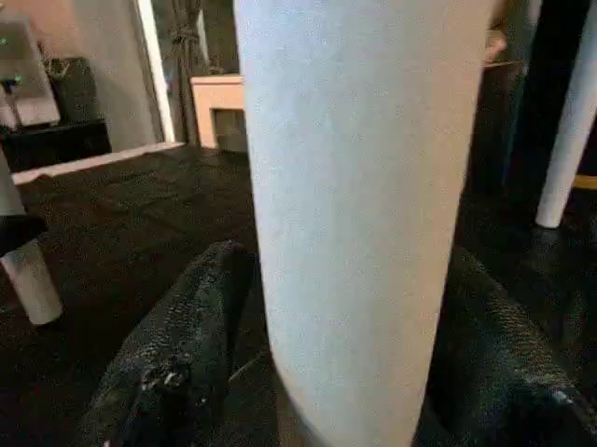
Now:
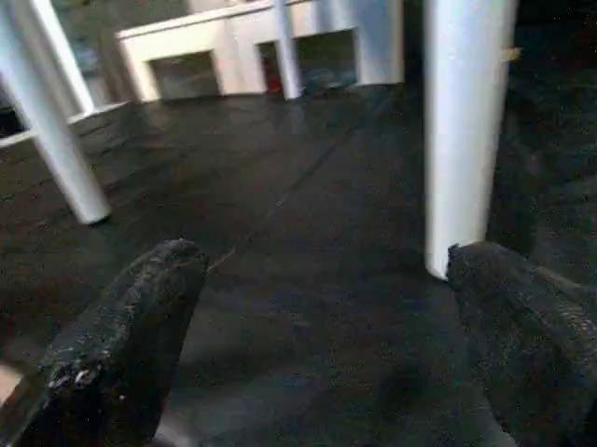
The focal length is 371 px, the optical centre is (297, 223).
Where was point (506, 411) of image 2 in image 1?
on the gripper
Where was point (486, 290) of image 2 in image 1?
on the gripper
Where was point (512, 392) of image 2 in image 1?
on the gripper
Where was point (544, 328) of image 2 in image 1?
on the gripper
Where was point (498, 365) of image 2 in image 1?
on the gripper
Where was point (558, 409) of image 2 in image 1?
on the gripper
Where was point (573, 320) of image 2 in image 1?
on the gripper
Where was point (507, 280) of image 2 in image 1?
on the gripper
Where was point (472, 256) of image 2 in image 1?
on the gripper
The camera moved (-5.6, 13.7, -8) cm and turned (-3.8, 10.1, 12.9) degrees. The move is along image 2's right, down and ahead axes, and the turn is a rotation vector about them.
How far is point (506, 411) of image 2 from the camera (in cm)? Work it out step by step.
Same point in image 1: it moves with the camera, so can't triangulate
Depth: about 7.4 cm
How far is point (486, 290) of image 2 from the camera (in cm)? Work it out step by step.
Same point in image 1: it moves with the camera, so can't triangulate
Depth: about 7.8 cm
